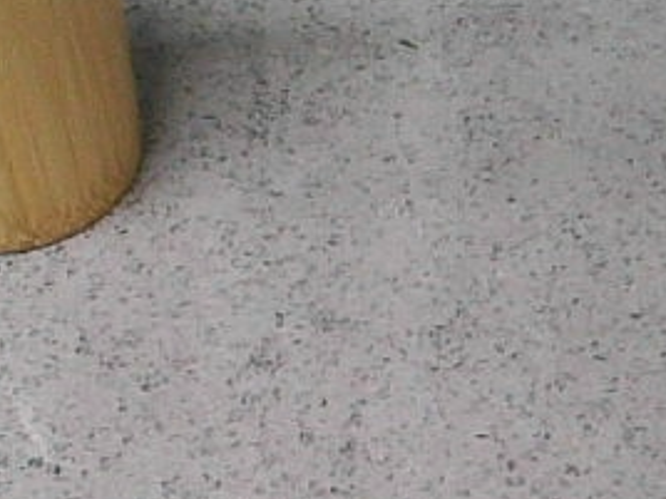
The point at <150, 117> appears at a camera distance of 388 mm.
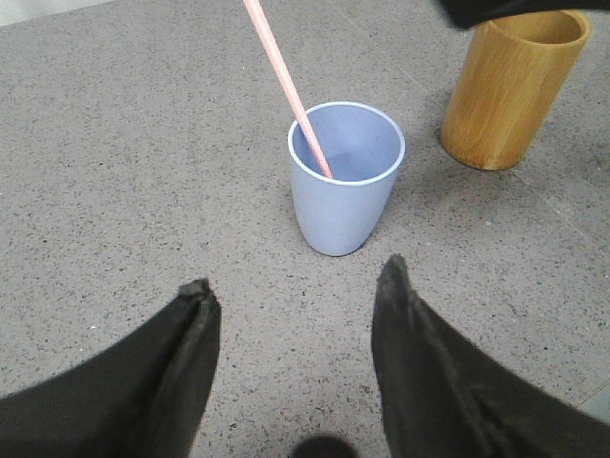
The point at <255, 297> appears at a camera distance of 365 mm.
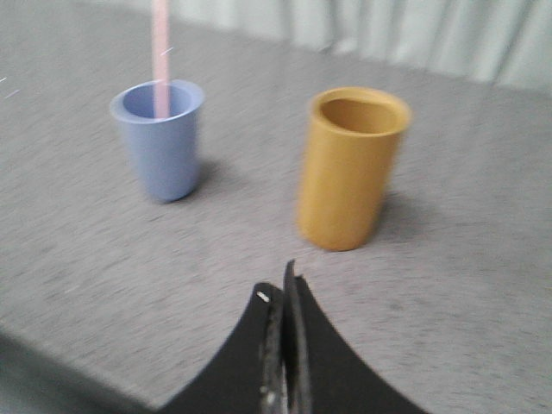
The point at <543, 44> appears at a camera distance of 630 mm.
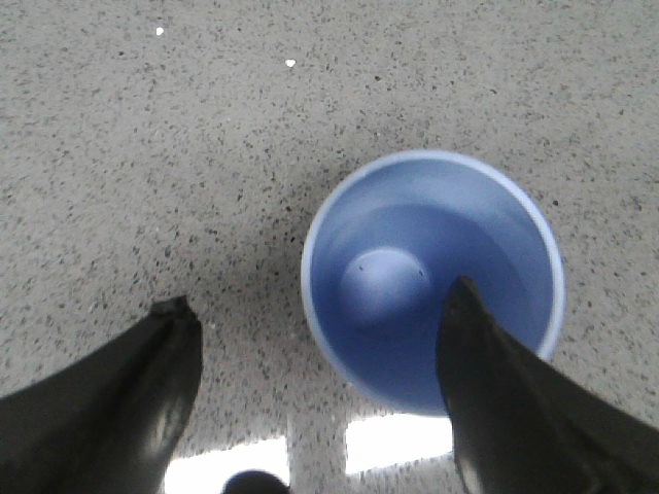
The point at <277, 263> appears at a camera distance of 258 mm.
